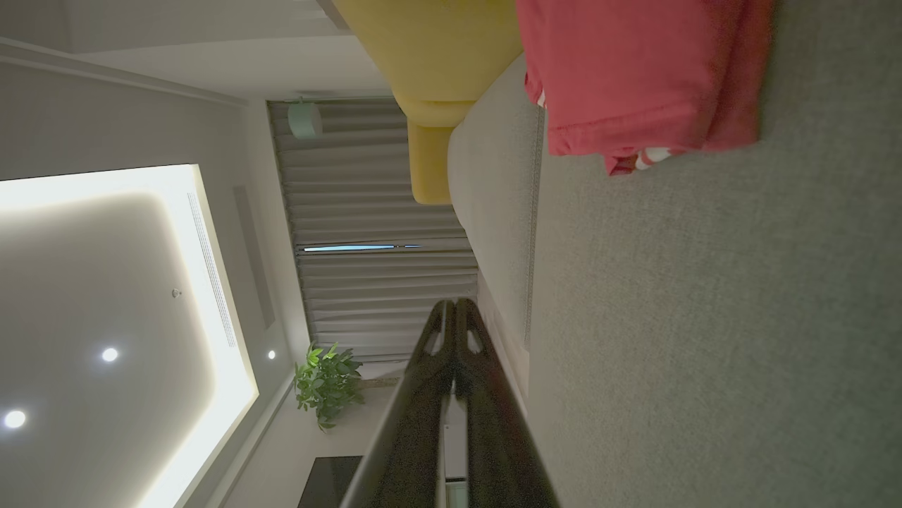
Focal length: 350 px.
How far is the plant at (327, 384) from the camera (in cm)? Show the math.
True size ≈ 72.2 cm
Edges: (325, 354), (331, 427)
Apparent size = √((331 − 325)² + (427 − 354)²) = 73 px
Distance = focal length × true size ÷ apparent size = 350 × 72.2 ÷ 73 = 346.2 cm
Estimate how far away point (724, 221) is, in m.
0.133
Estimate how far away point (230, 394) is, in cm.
324.2
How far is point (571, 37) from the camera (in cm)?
17.0
